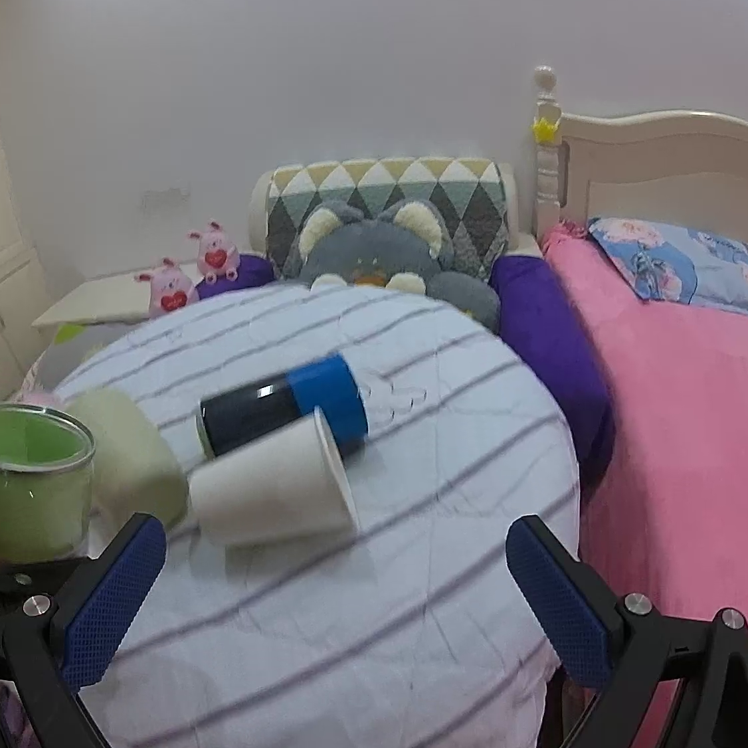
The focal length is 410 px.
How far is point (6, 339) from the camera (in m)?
1.512
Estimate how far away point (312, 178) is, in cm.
103.9
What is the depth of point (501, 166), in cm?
93.5
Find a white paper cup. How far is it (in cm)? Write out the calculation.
Location: (283, 485)
Endpoints: (252, 442), (284, 539)
Size in the image = sqrt((284 - 252)^2 + (539 - 442)^2) = 102 px
Real size ≈ 5.8 cm
Distance = focal length * real size / size in the image = 410 * 5.8 / 102 = 23.3 cm
